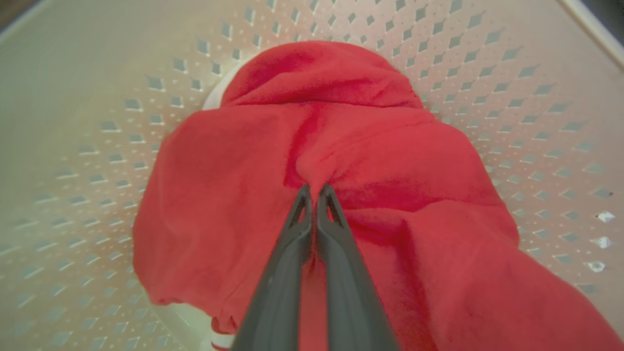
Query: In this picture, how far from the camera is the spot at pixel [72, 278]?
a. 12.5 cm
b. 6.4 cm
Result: a
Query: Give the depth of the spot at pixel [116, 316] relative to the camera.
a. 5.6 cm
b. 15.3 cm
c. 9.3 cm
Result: b
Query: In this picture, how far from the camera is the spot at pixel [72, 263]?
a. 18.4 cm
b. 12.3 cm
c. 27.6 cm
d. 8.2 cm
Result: b
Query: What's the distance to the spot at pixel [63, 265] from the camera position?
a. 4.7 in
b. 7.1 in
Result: a
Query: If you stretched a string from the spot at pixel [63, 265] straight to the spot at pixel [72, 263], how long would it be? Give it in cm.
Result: 0.5 cm
